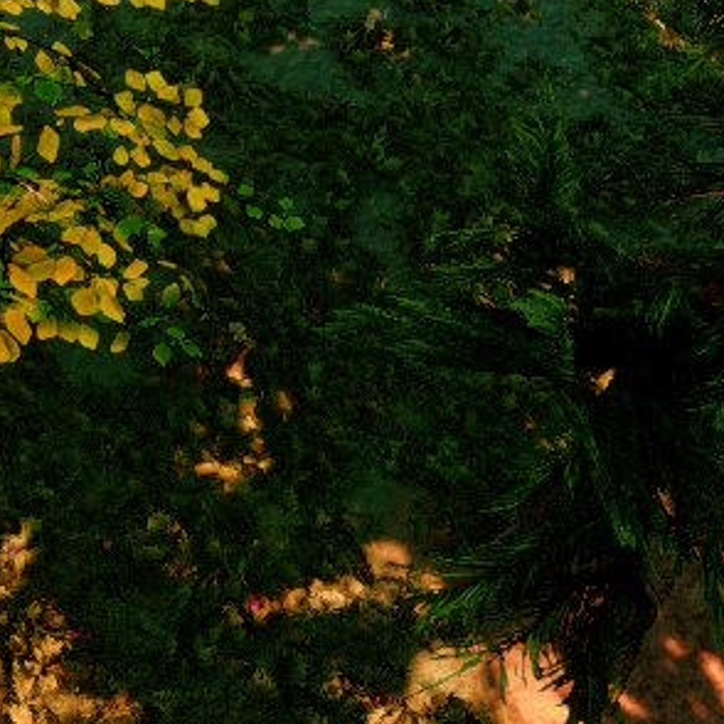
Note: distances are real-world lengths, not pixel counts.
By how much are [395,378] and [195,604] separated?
11.7 feet

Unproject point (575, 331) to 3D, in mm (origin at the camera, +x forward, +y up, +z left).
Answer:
(4104, 149, -1009)

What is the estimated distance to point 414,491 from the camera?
27.0ft

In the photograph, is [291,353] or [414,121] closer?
[291,353]

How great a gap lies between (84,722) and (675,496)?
4.79 meters

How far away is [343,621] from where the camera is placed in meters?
7.11

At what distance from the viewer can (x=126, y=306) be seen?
8.93 meters

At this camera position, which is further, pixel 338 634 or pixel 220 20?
pixel 220 20

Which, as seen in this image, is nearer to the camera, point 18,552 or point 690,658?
point 18,552

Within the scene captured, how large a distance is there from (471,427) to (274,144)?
16.1 feet

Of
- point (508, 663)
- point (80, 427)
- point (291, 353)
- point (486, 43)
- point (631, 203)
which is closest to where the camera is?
point (508, 663)

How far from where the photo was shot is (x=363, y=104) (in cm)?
1178

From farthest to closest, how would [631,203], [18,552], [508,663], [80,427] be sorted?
[631,203]
[80,427]
[508,663]
[18,552]

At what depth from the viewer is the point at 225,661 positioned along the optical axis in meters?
6.55

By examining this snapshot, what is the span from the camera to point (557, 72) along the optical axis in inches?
509

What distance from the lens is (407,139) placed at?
451 inches

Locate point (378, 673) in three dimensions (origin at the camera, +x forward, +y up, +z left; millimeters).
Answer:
(6856, -2680, -89)

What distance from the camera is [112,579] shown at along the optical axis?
274 inches

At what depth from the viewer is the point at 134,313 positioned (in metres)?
8.94

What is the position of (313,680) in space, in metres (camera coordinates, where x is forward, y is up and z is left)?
(6.65, -2.70, 0.45)

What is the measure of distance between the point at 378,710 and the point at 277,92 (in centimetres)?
858

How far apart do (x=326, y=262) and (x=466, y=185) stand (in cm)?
238

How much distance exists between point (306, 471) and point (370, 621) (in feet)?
5.33
